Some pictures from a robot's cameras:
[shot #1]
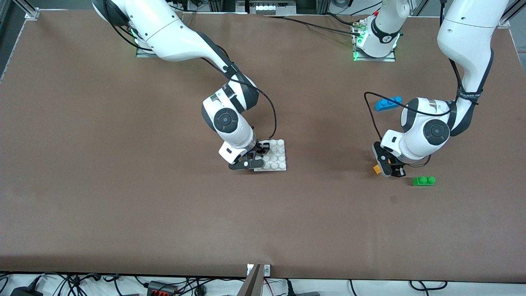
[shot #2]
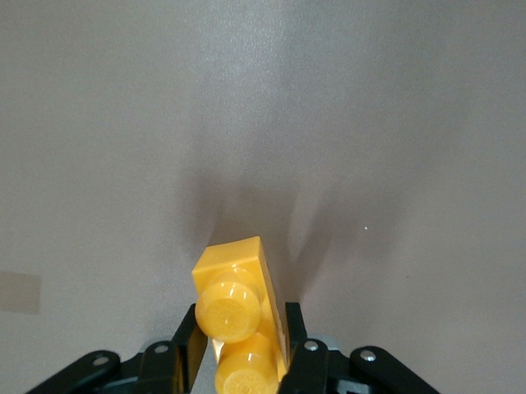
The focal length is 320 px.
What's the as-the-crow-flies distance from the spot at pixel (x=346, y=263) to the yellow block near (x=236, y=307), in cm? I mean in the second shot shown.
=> 7.7 cm
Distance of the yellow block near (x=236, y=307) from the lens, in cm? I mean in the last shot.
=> 12.5 cm
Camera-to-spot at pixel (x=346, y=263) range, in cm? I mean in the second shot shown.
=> 17.7 cm
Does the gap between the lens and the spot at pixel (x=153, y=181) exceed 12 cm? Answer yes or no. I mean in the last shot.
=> yes
